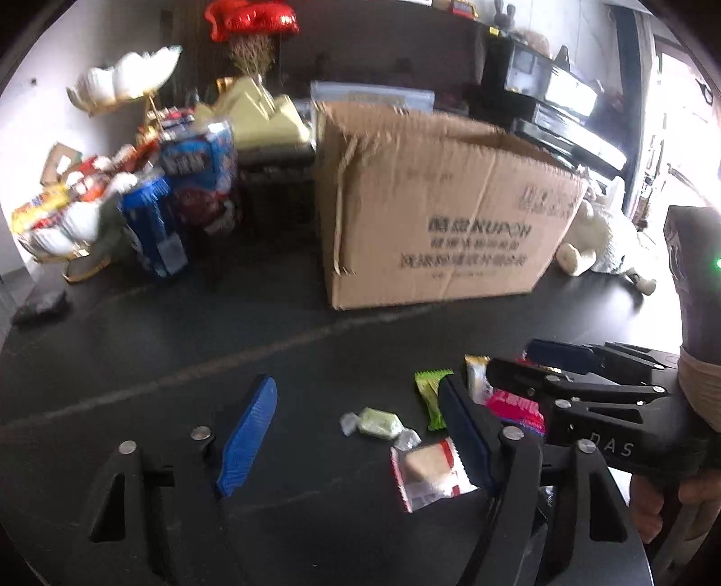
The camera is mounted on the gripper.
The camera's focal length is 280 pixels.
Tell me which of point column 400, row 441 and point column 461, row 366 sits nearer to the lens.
Point column 400, row 441 is the nearer one.

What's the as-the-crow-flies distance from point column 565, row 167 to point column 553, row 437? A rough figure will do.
Just about 259 millimeters.

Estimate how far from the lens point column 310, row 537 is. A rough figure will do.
The camera is 119 millimeters from point column 310, row 537.

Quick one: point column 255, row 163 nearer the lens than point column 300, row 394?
no

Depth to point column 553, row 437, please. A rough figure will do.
80 millimeters or so.

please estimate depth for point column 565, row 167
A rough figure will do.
About 194 millimeters.

